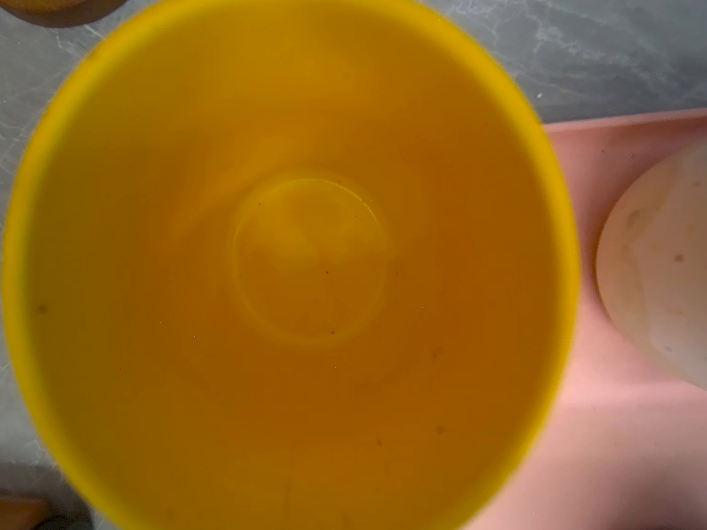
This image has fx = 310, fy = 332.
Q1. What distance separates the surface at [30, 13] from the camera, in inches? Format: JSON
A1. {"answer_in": 4.7}

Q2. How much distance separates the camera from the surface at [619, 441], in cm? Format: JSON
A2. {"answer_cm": 15.6}

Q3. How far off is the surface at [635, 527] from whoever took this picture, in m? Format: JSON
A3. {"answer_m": 0.159}

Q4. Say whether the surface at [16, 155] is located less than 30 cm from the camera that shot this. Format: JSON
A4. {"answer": true}

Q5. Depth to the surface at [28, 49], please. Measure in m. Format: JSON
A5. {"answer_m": 0.129}

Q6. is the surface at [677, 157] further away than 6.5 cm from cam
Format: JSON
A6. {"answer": true}

